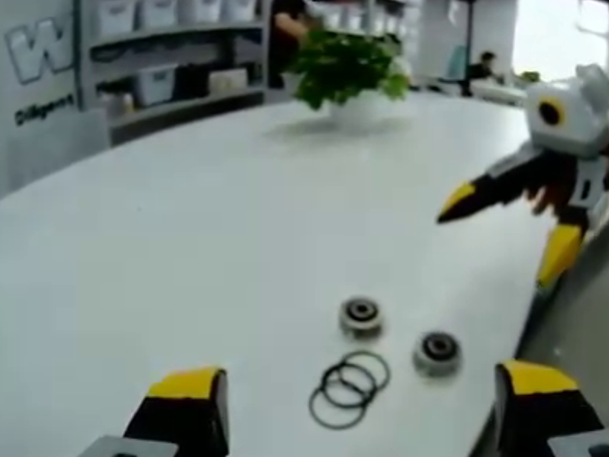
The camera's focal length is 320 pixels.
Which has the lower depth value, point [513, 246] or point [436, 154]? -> Point [513, 246].
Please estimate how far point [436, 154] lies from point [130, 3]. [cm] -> 204.0 cm.
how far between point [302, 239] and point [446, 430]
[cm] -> 29.8 cm.
